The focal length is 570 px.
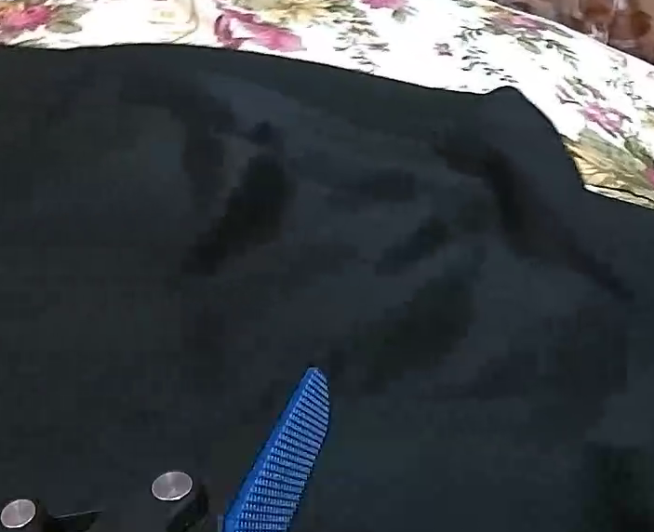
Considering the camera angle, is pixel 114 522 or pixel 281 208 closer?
pixel 114 522

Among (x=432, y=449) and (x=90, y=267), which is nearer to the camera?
(x=432, y=449)

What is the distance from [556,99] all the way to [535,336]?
0.213 m

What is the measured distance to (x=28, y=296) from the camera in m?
0.147

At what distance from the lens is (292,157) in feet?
0.571

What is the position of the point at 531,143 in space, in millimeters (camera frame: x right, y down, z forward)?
(70, -43, 186)

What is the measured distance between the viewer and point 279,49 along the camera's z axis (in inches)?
11.43

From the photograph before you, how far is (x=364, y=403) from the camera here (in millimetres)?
135

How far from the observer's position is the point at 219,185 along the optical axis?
0.542 feet

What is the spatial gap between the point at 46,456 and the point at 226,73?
0.134 meters

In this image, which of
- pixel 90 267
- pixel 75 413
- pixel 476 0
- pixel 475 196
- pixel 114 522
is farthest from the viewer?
pixel 476 0

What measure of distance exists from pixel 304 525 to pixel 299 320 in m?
0.054

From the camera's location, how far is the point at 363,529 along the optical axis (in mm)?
114

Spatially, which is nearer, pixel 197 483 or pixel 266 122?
pixel 197 483

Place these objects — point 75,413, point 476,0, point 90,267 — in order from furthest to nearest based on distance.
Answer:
point 476,0
point 90,267
point 75,413

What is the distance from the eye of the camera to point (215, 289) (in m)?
0.155

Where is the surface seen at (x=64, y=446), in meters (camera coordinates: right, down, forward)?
(-0.064, 0.042, 0.121)

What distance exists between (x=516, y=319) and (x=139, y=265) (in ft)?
0.354

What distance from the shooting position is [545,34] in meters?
0.396

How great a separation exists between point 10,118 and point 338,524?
186 millimetres

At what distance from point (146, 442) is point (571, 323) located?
0.120 meters

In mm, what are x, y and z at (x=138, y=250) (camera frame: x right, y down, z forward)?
(-55, -4, 160)

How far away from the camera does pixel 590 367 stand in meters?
0.146
